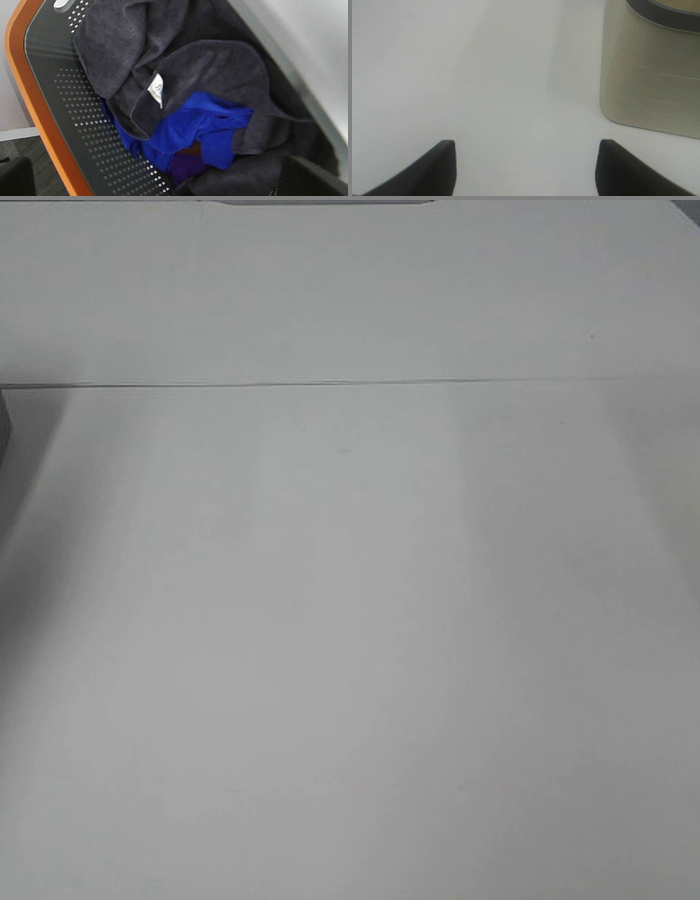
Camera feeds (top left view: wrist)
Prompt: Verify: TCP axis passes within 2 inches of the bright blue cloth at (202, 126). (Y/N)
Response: N

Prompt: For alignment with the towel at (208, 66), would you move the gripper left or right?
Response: Right

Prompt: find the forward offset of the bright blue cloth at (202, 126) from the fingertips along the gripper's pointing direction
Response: Approximately 25.8 centimeters

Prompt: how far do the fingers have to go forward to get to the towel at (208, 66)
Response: Approximately 28.0 centimeters

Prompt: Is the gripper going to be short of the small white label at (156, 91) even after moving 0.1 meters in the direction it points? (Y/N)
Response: Y

